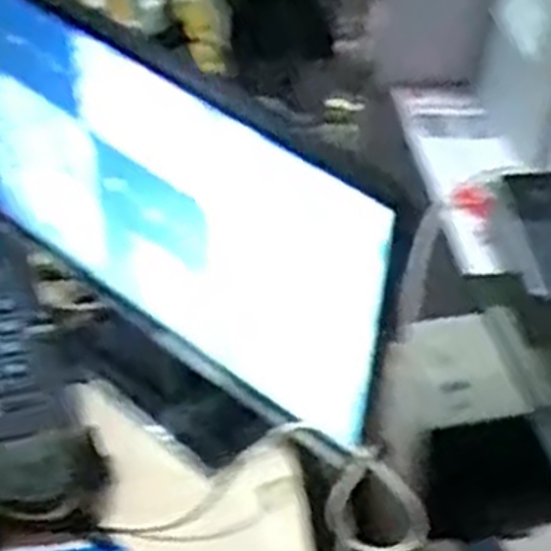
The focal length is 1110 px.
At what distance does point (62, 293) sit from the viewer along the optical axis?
1039 millimetres

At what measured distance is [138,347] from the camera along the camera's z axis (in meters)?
0.97

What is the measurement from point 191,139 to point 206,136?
0.47 inches

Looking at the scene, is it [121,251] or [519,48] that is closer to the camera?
[519,48]

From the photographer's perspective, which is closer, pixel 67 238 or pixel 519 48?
pixel 519 48

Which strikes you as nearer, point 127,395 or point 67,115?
point 67,115

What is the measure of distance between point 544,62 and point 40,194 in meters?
0.43

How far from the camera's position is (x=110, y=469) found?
92.7 centimetres

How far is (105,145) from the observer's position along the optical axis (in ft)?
2.76

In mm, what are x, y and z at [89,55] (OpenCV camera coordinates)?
(-131, -154, 792)

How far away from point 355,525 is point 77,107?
15.21 inches

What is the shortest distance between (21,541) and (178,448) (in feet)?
0.52

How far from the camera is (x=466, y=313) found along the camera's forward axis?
3.167 feet

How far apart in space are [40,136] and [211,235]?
162 mm

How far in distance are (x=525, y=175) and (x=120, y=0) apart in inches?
28.81

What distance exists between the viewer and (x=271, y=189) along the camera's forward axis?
3.013ft

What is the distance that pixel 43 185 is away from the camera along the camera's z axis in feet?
3.14

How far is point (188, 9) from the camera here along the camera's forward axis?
1.22 meters

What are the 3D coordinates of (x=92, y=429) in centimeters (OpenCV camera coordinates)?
(-14.9, 12.5, 89.8)

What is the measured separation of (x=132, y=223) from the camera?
916 mm

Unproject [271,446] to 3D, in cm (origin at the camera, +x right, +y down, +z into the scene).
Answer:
(-0.4, 14.3, 92.1)
